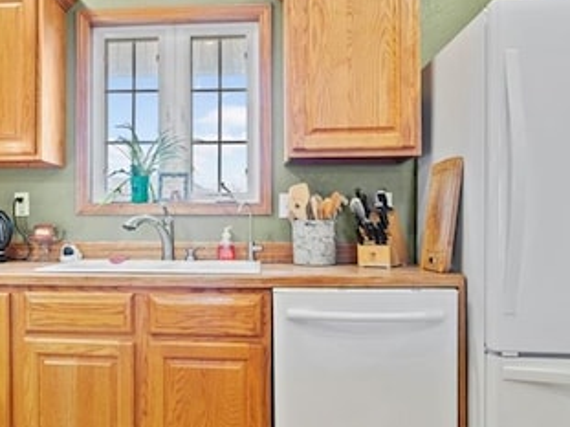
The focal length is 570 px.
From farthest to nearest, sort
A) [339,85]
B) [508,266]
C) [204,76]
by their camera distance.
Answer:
1. [204,76]
2. [339,85]
3. [508,266]

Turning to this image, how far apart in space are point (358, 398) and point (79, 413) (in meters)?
0.97

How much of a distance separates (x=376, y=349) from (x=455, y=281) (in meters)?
0.34

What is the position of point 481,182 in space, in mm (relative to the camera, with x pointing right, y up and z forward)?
(589, 91, 1862)

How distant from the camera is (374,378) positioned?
1937 millimetres

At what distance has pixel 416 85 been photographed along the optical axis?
2.31m

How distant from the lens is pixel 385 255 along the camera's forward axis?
227 centimetres

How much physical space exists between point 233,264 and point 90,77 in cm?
117

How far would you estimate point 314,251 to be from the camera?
243 cm

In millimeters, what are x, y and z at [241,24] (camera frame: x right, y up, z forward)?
(-219, 883, 2728)

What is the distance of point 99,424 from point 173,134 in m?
1.38

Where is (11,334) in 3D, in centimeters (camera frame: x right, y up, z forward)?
(-98, -43, 191)

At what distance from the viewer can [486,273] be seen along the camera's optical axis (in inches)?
71.9

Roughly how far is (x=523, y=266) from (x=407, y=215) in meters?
0.90

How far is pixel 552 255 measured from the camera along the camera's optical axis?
1.78 m

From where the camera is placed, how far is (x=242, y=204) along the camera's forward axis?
264cm

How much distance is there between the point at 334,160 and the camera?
2.52 meters

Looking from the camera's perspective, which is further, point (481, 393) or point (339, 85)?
point (339, 85)

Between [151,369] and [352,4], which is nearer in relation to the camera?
[151,369]

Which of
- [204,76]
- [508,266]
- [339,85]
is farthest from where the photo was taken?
[204,76]

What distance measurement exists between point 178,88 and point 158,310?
1226 millimetres

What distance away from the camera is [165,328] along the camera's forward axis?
1943 mm
